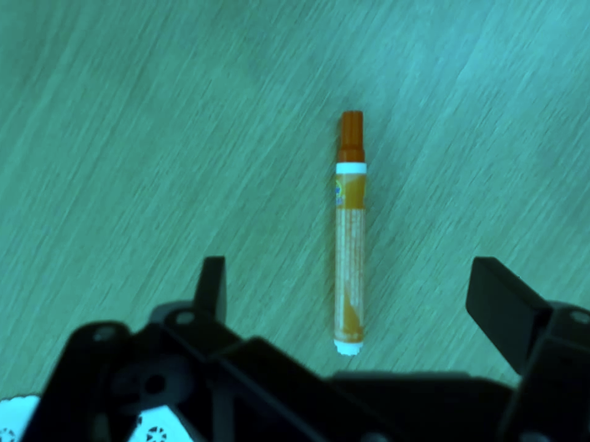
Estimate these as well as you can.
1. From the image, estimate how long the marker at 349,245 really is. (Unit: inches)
5.2
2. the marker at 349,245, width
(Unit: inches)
0.6
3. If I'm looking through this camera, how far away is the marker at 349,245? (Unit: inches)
9.4
